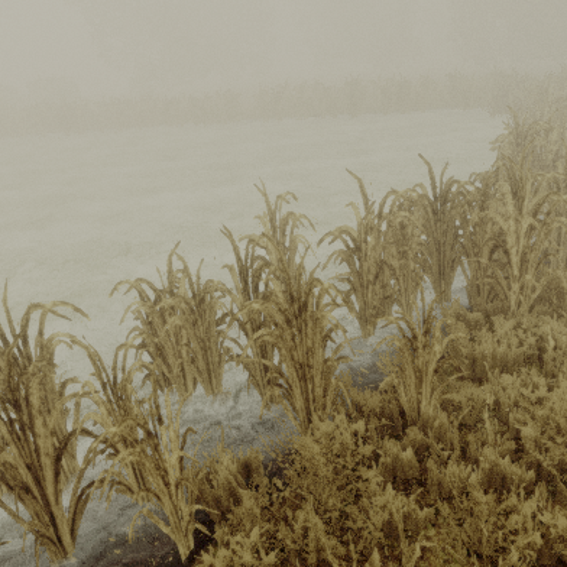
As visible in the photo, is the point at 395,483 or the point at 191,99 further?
the point at 191,99

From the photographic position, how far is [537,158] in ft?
28.7

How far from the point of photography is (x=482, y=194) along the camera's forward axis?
5.21 meters

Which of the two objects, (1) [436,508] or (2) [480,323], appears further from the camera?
(2) [480,323]

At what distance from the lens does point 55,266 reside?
9.79 metres

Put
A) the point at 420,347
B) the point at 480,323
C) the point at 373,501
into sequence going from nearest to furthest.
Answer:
the point at 373,501
the point at 420,347
the point at 480,323

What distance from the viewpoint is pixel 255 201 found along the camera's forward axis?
12.9 m

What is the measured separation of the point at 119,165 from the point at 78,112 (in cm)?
968

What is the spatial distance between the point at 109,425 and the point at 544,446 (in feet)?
10.4

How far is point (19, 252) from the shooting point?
424 inches

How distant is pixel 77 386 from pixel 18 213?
33.0 feet

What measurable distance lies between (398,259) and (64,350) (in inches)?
186

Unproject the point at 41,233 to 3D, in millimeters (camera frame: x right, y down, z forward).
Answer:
(-6100, -1325, 11868)

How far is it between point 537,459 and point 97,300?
6883mm

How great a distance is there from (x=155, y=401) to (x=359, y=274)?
296 centimetres

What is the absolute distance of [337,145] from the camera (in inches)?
732

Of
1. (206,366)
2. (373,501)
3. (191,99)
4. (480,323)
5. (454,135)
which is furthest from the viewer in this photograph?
(191,99)

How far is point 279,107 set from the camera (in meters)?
23.7

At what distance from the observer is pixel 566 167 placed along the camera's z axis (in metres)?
6.11

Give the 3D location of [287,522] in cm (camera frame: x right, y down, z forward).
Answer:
(4, 174, 363)

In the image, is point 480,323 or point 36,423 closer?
point 36,423

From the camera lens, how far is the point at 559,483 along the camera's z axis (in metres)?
3.49
